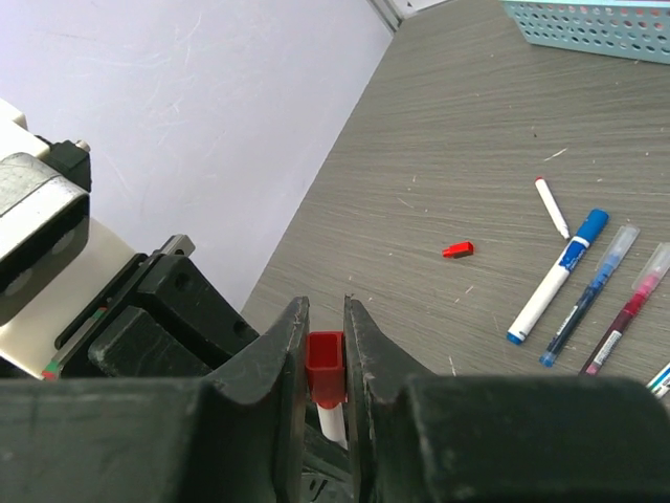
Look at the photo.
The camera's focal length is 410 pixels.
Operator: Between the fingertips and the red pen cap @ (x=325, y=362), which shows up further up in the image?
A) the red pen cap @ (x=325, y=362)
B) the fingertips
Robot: B)
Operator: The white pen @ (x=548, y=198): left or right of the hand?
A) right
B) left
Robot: A)
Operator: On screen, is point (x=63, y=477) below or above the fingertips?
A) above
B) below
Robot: B)
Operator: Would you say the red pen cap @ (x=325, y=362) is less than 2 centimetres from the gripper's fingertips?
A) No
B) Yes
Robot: A)
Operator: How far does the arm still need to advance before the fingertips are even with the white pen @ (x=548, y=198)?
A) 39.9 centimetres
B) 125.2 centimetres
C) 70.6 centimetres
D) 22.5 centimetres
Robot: D)
